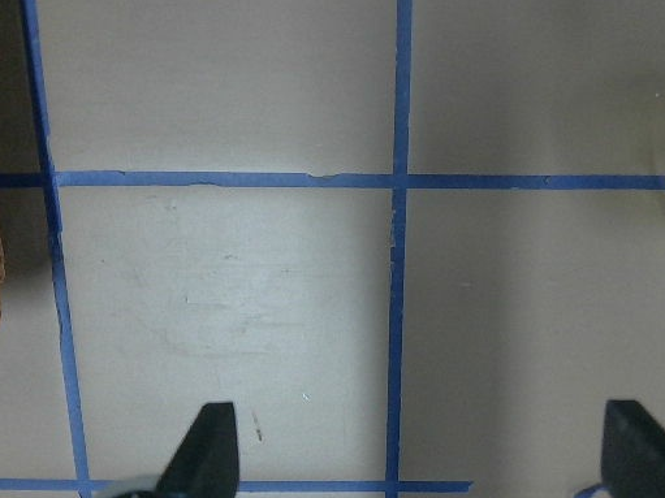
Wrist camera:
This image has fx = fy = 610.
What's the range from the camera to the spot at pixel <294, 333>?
approximately 17.7 inches

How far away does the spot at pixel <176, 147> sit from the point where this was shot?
approximately 16.7 inches

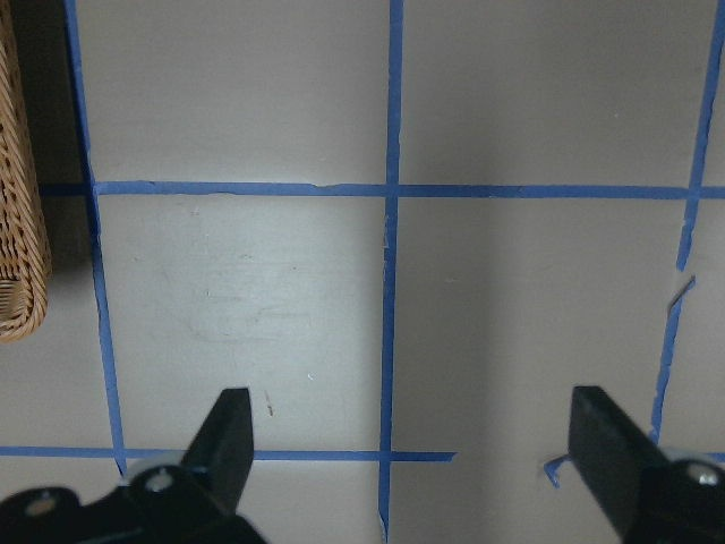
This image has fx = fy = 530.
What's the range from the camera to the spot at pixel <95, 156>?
approximately 16.4 inches

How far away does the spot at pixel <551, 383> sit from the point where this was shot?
approximately 18.2 inches

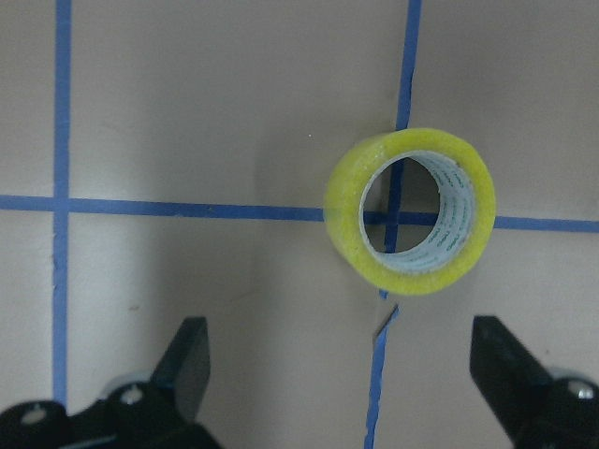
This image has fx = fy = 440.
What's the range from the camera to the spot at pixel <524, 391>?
approximately 4.3 inches

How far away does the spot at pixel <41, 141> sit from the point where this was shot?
approximately 11.8 inches

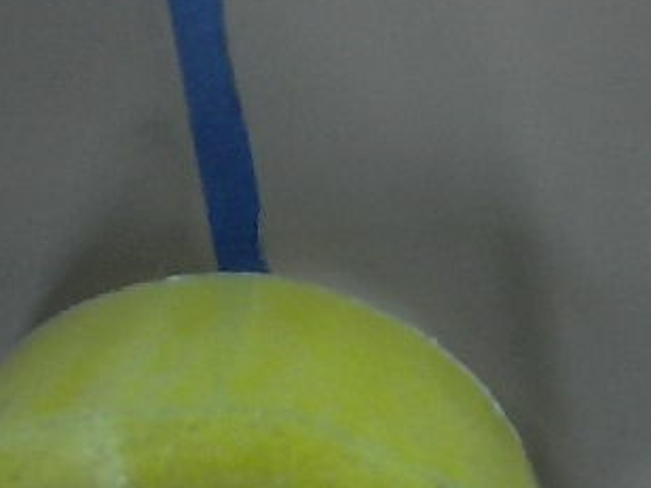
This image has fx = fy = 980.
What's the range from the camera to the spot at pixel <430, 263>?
approximately 7.4 inches

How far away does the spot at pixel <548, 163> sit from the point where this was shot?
approximately 7.3 inches

